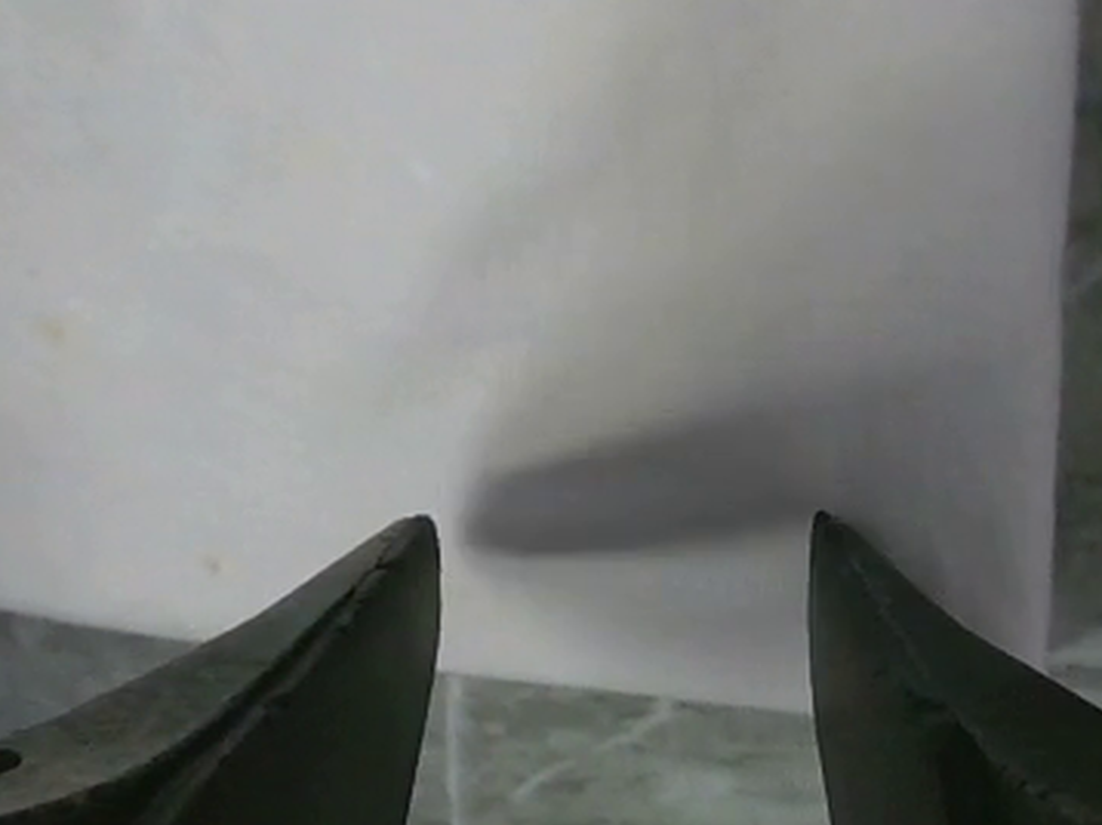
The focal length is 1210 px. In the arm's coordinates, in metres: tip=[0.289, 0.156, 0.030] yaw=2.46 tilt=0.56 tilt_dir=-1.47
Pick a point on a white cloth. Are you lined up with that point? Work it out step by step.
White cloth: at (250, 115)
Spot straight below the gripper: (668, 493)
Gap right in the picture ≈ -0.060 m
Gap up in the picture ≈ 0.045 m
Picture right, in the arm's axes = (cos(yaw), sin(yaw)) = (cos(2.46), sin(2.46)) = (-0.777, 0.630)
Picture up, in the arm's axes = (-sin(yaw), cos(yaw)) = (-0.630, -0.777)
Move = gap right * picture right + gap up * picture up = -0.060 * (-0.777, 0.630) + 0.045 * (-0.630, -0.777) = (0.018, -0.073) m
New position = tip + move = (0.289, 0.156) + (0.018, -0.073) = (0.307, 0.083) m
Distance to move = sqrt(0.018^2 + (-0.073)^2) = 0.075 m
Lined up (within 0.02 m)? 0.075 >= 0.02, so no
